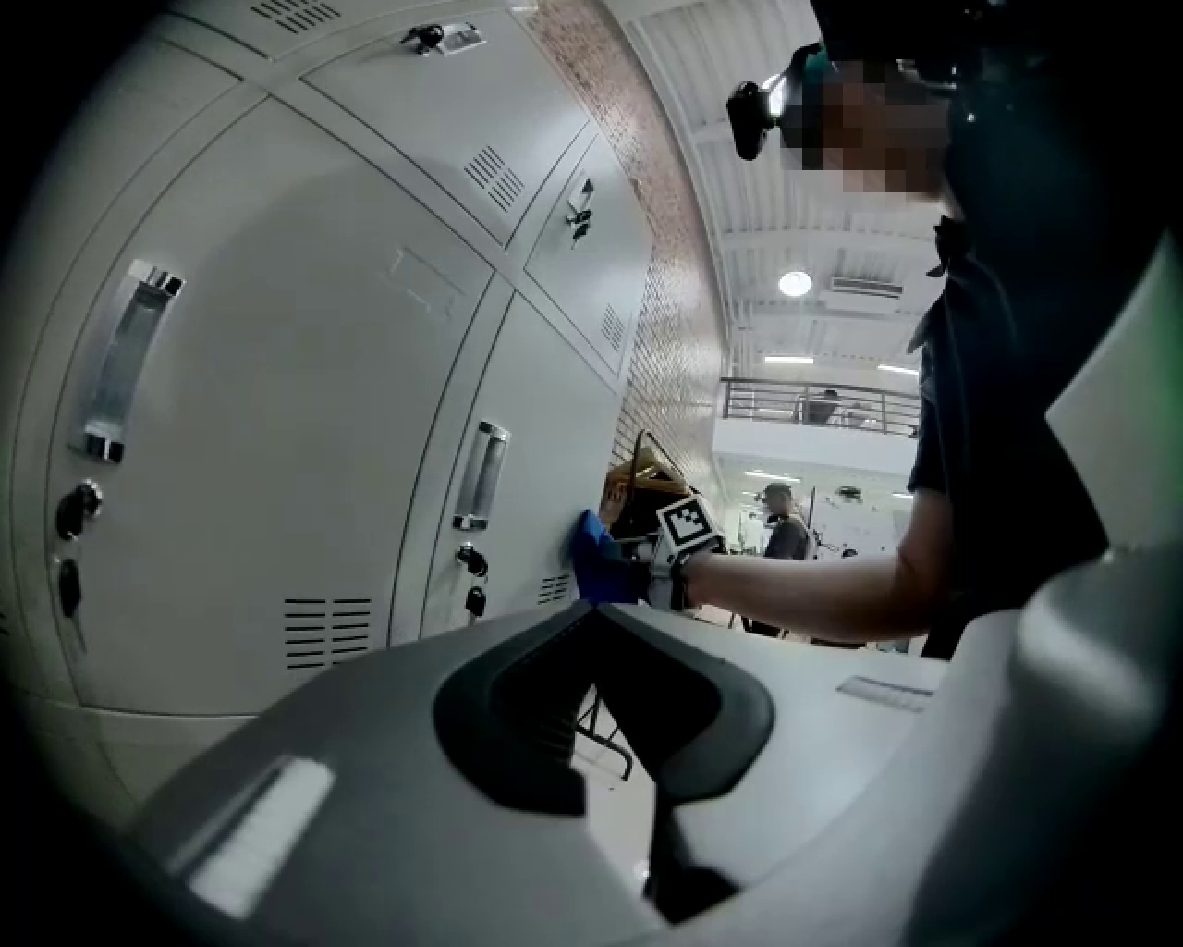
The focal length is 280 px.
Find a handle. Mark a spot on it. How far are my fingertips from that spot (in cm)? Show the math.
Where the fingertips would meet: at (611, 599), depth ≈ 11.0 cm
Handle: at (474, 507), depth ≈ 26.5 cm
Ahead = object depth − fingertip depth = 26.5 − 11.0 = 15.5 cm
Right of the fingertips ≈ -12.6 cm
Down from the fingertips ≈ -1.7 cm
Distance = √(ahead² + right² + down²) = √(15.5² + (-12.6)² + (-1.7)²) = 20.0 cm
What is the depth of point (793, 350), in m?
4.50
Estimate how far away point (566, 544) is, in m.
0.41
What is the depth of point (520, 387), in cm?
29.9
